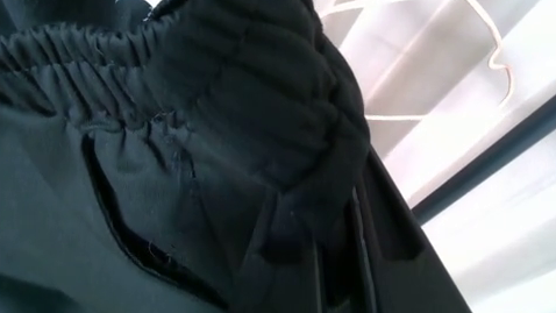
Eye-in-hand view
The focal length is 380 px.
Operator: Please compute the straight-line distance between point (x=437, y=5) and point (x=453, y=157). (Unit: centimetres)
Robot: 30.4
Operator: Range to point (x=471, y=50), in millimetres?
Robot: 657
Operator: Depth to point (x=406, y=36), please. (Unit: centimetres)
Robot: 71.2
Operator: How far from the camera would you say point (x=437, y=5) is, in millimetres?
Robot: 660
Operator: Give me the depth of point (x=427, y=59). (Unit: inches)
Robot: 27.9
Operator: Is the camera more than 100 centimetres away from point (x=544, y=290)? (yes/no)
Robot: no
